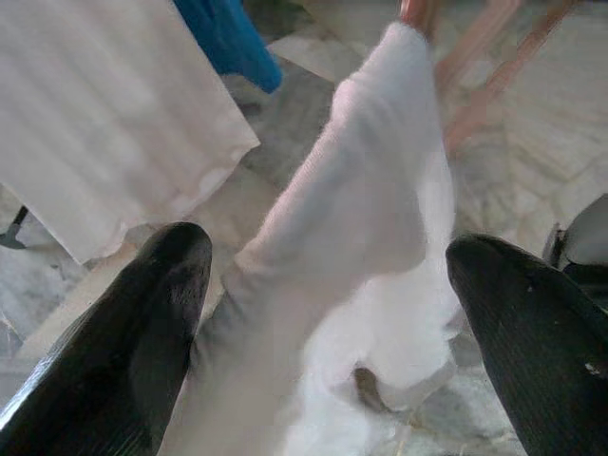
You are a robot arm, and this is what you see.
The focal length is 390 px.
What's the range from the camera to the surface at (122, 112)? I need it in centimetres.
64.6cm.

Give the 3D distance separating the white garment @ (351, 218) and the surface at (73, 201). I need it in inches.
28.0in.

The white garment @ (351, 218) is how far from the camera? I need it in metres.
0.104m.

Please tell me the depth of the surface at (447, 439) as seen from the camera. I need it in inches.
24.0in.

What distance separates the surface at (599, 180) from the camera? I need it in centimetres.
78.2cm.

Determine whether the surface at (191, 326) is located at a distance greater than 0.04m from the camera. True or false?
True.

